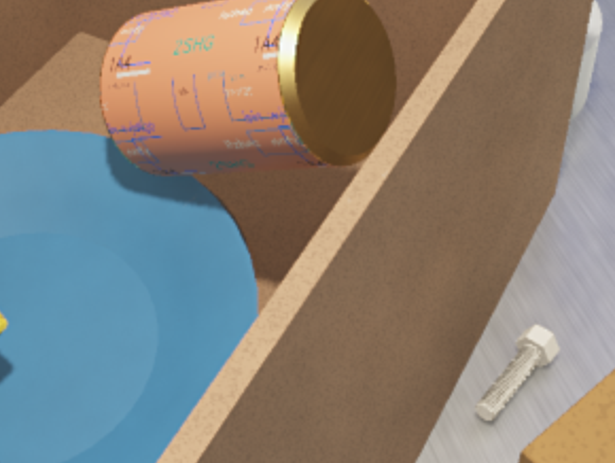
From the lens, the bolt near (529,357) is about 556 millimeters away.
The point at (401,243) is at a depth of 381 millimeters.
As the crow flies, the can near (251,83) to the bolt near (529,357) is 185 millimeters.
